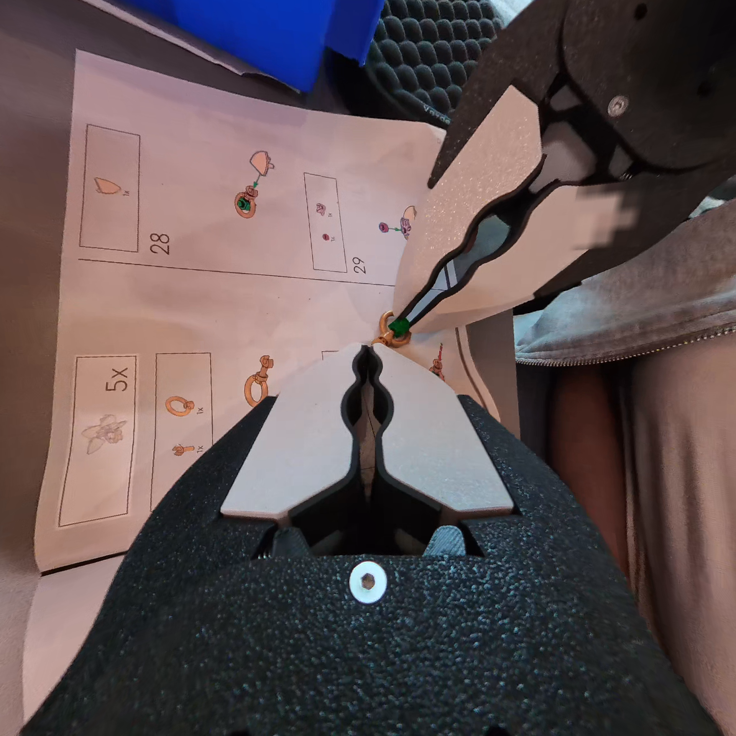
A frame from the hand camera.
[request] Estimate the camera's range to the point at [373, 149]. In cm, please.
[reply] It's 17.6 cm away.
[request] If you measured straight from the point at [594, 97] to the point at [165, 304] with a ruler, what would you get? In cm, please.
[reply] Approximately 16.7 cm.
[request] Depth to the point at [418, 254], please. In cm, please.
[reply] Its depth is about 13.2 cm.
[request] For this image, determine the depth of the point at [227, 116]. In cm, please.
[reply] Maybe 14.8 cm.
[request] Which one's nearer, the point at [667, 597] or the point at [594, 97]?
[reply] The point at [594, 97], by the look of it.
